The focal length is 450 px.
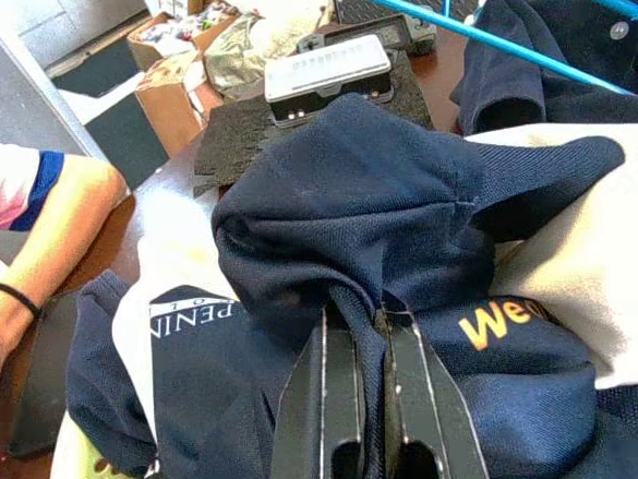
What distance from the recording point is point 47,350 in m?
0.408

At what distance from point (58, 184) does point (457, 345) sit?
52.6cm

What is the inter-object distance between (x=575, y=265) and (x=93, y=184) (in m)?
0.527

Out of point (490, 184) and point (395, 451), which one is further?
point (490, 184)

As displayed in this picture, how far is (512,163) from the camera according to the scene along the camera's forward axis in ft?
0.335

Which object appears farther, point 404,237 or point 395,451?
point 404,237

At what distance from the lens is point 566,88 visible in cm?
31.1

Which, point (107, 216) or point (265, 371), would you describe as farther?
point (107, 216)

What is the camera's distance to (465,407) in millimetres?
68

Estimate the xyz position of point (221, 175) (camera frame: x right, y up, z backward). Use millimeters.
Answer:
(-108, 72, -503)

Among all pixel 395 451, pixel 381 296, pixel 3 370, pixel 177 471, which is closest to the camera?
pixel 395 451

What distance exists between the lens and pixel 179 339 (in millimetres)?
167

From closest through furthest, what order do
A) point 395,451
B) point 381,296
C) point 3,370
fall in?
point 395,451 → point 381,296 → point 3,370

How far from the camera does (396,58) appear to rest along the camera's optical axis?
1.929 ft

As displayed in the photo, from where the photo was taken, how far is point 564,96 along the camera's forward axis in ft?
1.016

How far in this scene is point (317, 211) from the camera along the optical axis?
0.086 m

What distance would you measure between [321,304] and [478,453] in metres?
0.041

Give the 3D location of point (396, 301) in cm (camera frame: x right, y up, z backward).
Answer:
(1.7, -1.3, -9.3)

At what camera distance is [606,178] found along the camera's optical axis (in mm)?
110

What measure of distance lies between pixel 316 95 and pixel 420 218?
45.9 centimetres

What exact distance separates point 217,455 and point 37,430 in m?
0.332

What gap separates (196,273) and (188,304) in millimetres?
108

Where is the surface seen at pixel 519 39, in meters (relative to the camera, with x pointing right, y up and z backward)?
(0.148, 0.147, -0.324)
